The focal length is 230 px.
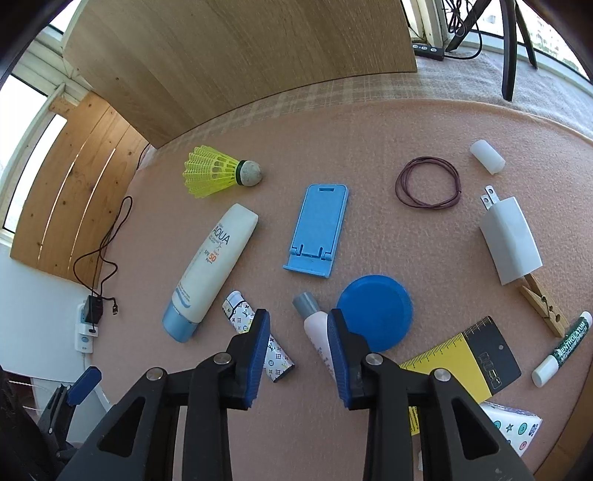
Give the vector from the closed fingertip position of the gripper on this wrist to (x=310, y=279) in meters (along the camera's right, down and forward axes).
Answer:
(0.009, -0.020, 0.044)

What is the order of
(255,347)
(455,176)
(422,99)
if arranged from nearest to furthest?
(255,347) < (455,176) < (422,99)

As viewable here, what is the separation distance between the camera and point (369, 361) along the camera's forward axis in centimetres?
7.4

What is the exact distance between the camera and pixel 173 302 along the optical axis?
19.7 centimetres

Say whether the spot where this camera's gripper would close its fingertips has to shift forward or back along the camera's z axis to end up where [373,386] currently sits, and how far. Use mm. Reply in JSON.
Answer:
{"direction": "back", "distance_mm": 64}

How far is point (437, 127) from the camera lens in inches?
6.14

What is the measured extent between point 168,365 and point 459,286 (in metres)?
0.30

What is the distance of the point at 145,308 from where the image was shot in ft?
0.88

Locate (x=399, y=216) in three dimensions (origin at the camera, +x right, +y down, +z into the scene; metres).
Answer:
(0.075, -0.030, 0.155)

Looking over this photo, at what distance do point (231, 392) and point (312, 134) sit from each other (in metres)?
0.23

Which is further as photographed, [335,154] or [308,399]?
[335,154]

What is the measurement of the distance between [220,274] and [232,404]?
0.454 ft

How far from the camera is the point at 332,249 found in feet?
0.55

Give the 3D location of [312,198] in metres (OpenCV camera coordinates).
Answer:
(0.013, -0.049, 0.187)

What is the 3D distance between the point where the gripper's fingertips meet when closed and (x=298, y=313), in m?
0.04

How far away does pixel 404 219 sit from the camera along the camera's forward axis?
15.3cm

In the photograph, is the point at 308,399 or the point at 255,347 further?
the point at 308,399

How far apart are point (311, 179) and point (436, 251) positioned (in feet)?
0.41

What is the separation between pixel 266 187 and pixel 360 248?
11.6 cm

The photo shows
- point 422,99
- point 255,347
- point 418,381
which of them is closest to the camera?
point 418,381

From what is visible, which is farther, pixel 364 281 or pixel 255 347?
pixel 364 281

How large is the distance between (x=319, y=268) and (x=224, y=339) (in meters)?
0.11

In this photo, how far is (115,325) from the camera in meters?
0.31

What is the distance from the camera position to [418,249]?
143mm

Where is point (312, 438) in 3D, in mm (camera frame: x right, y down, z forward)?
(12, 138, 134)

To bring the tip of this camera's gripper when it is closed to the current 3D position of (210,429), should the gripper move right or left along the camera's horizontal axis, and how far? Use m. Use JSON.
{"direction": "left", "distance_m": 0.025}

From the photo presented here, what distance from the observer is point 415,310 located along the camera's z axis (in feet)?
0.44
